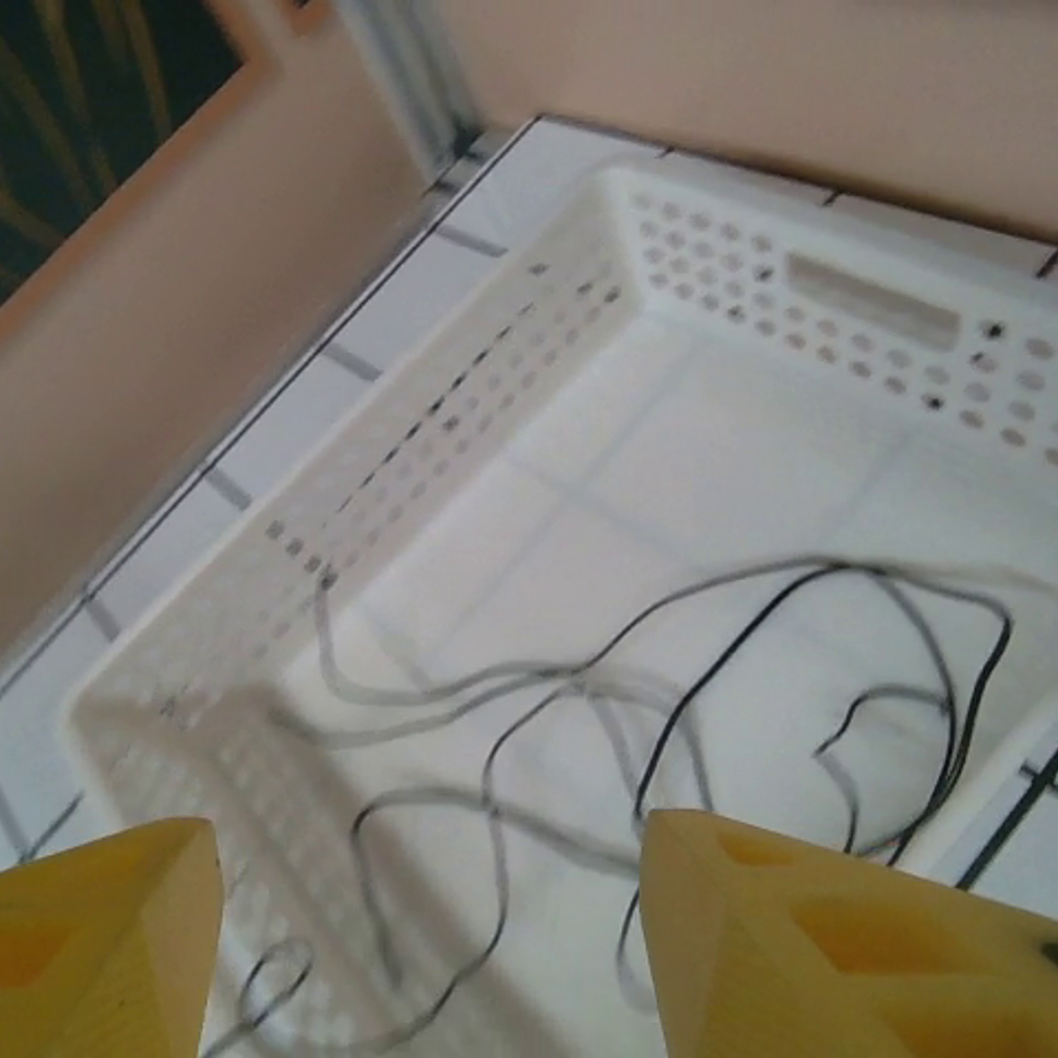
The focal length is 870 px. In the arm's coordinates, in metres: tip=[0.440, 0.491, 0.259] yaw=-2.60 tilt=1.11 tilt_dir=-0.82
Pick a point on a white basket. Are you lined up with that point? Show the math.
White basket: at (433, 422)
Where the gripper would land if it went straight down: (715, 1038)
Gap right in the image ~ -0.067 m
Gap up in the image ~ 0.239 m
Image right, in the arm's axes = (cos(yaw), sin(yaw)) = (cos(-2.60), sin(-2.60)) = (-0.857, -0.516)
Image up, in the arm's axes = (-sin(yaw), cos(yaw)) = (0.516, -0.857)
Move = gap right * image right + gap up * image up = -0.067 * (-0.857, -0.516) + 0.239 * (0.516, -0.857) = (0.181, -0.170) m
Goal = tip + move = (0.440, 0.491) + (0.181, -0.170) = (0.621, 0.321) m
Length of the move = sqrt(0.181**2 + (-0.170)**2) = 0.248 m
Lined up (within 0.02 m)? 0.248 >= 0.02, so no
